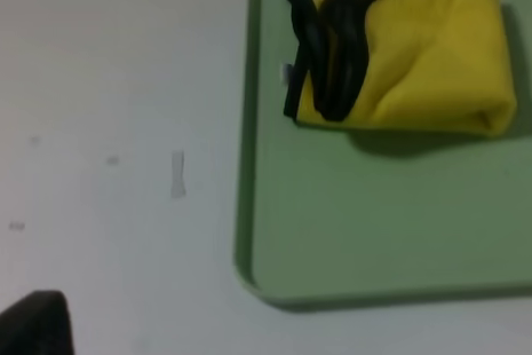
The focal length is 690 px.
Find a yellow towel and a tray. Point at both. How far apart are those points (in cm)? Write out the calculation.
Yellow towel: at (407, 55), depth ≈ 48.5 cm
Tray: at (352, 218), depth ≈ 45.8 cm
Gap in the image plane ≈ 11.8 cm
Depth gap = 48.5 - 45.8 = 2.7 cm
Total distance = √(gap in the image plane² + depth gap²) = √(11.8² + 2.7²) = 12.1 cm
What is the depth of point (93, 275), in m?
0.445
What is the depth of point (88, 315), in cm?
42.7
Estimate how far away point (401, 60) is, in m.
0.482
